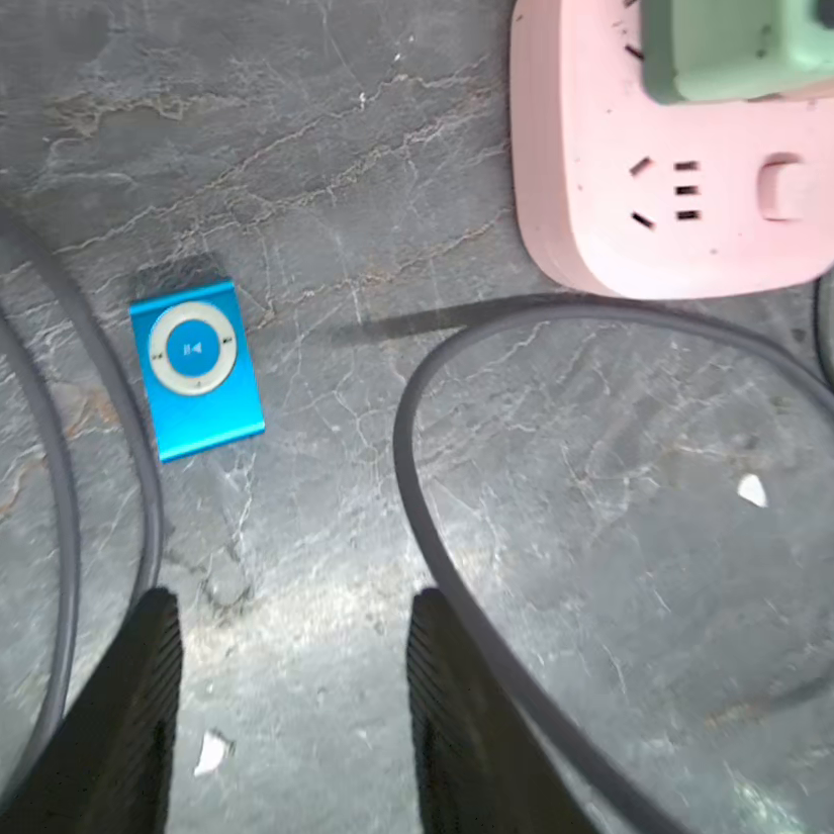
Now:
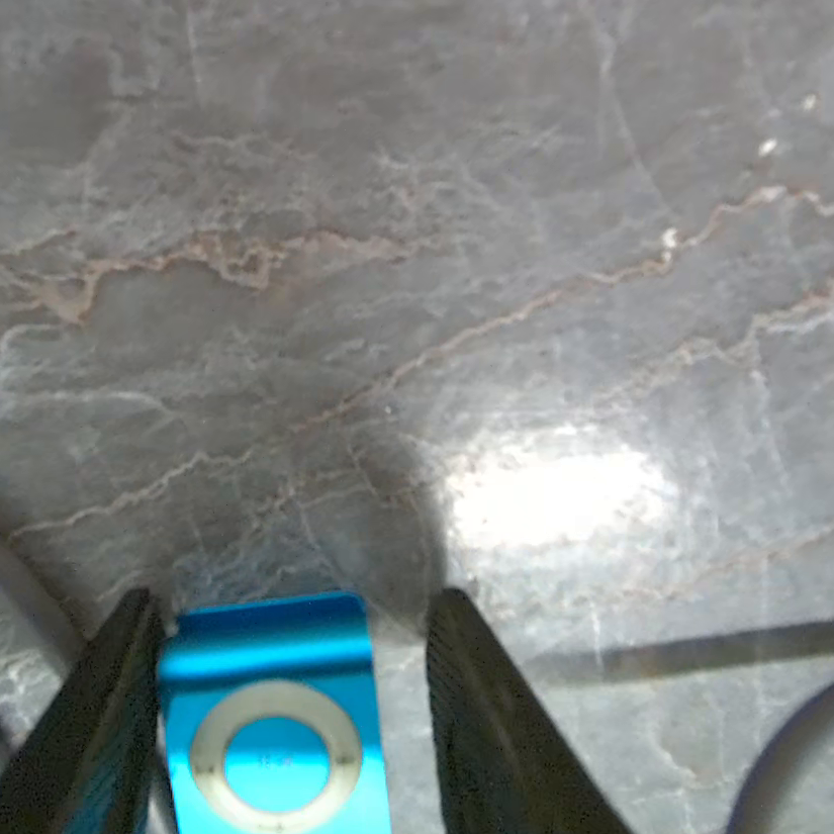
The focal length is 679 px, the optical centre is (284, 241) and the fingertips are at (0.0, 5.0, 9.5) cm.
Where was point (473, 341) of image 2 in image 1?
[280, 146]
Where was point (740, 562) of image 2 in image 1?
[419, 261]
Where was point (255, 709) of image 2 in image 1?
[181, 316]
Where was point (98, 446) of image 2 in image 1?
[99, 202]
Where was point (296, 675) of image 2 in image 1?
[202, 299]
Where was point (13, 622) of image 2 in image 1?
[51, 307]
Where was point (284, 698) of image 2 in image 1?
[195, 310]
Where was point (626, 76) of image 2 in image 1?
[333, 26]
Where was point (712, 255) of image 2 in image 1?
[381, 105]
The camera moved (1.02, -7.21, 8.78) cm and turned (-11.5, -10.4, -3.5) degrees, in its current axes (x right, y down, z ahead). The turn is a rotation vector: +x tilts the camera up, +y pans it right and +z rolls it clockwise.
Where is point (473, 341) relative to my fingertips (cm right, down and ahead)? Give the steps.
In image 1: (280, 146)
Lens distortion: small
With the camera's turn undone = (280, 146) rotated by (11.5, 10.4, 3.5) degrees = (418, 2)
Disparity in y = 2 - 341 = -339 px
Pixels from centre = 2 - 241 = -239 px
Depth = (focal length * move down - pixels from centre * move ahead) / disparity = (679 * (-7.21) - (-239) * 8.78) / (-339) = (-4895.59 - (-2098.42)) / (-339) = -2797.17 / (-339) = 8.3 cm
Right of the camera = (x - centre x) * depth / focal length = (473 - 284) * 8.3 / 679 = 2.3 cm
Down from the camera = (y - centre y) * depth / focal length = (341 - 241) * 8.3 / 679 = 1.2 cm
From the fingertips = (right, down, depth) - fingertips = (2.3, 1.2, 8.3) - (0.0, 5.0, 9.5) = (2.3, -3.8, -1.2) cm
Is that point where the fingertips would close? no
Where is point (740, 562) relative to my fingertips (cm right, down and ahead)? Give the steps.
In image 1: (419, 261)
Lens distortion: small
With the camera's turn undone = (419, 261) rotated by (11.5, 10.4, 3.5) degrees = (559, 133)
Disparity in y = 133 - 562 = -429 px
Pixels from centre = 133 - 241 = -108 px
Depth = (focal length * move down - pixels from centre * move ahead) / disparity = (679 * (-7.21) - (-108) * 8.78) / (-429) = (-4895.59 - (-948.24)) / (-429) = -3947.35 / (-429) = 9.2 cm
Right of the camera ~ 6.2 cm
Down from the camera ~ 4.1 cm
From the fingertips = (right, down, depth) - fingertips = (6.2, 4.1, 9.2) - (0.0, 5.0, 9.5) = (6.2, -0.9, -0.3) cm
Is that point where the fingertips would close? no
